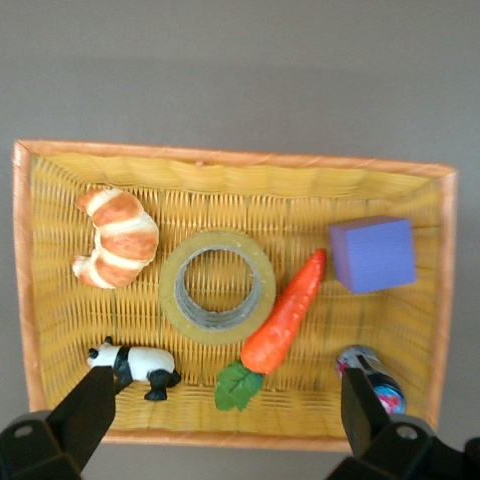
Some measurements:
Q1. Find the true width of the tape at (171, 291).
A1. 11 cm

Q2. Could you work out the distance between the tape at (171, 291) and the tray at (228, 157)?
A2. 14 cm

